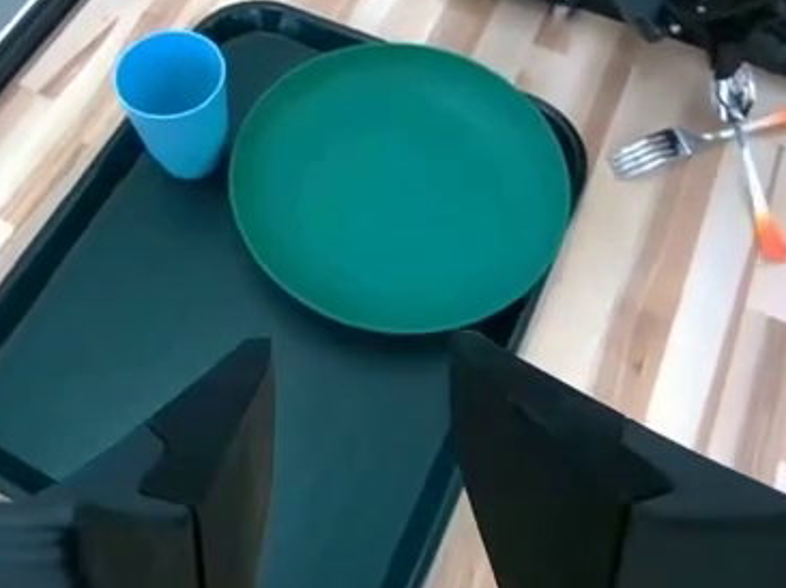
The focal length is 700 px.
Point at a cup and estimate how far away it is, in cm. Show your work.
Location: (170, 67)
Endpoints: (170, 31), (170, 172)
Size in pixels = 172 - 31 = 141 px
Actual size ≈ 10.6 cm
Distance from the camera = focal length * actual size / size in pixels = 700 * 10.6 / 141 = 52.6 cm
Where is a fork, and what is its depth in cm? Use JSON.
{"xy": [666, 144], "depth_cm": 55.9}
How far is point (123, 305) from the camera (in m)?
0.519
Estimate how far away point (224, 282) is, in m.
0.525
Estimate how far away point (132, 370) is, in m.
0.498
